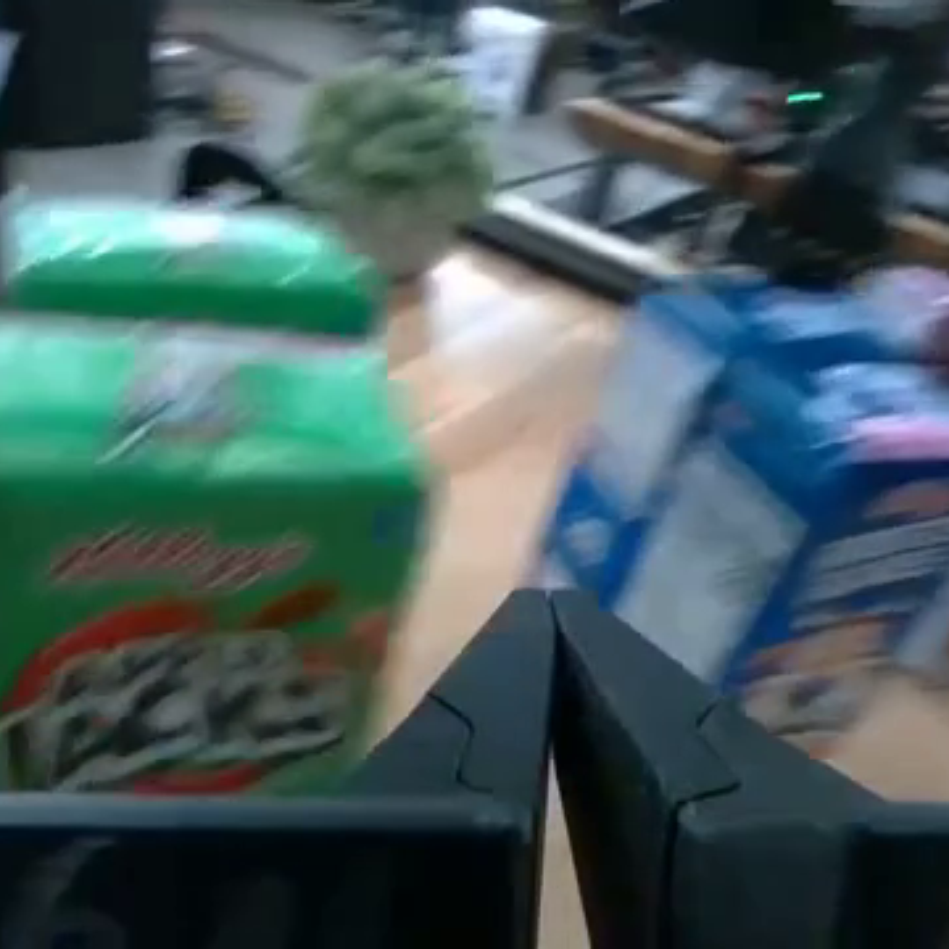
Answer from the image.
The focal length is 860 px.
Ranking the potted plant at (394, 159) and the box at (151, 491) by depth, the farther comes out as the potted plant.
Side to side, the width of the potted plant at (394, 159) is about 13 cm.
